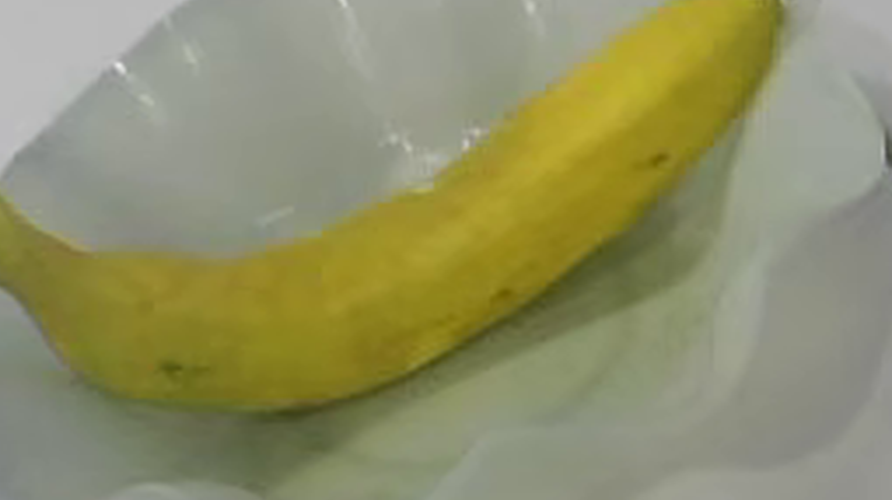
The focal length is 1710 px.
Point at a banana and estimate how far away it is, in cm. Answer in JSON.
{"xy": [323, 316], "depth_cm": 40.6}
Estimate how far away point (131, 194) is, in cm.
45.4
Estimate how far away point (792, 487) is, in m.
0.375
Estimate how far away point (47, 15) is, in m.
0.614
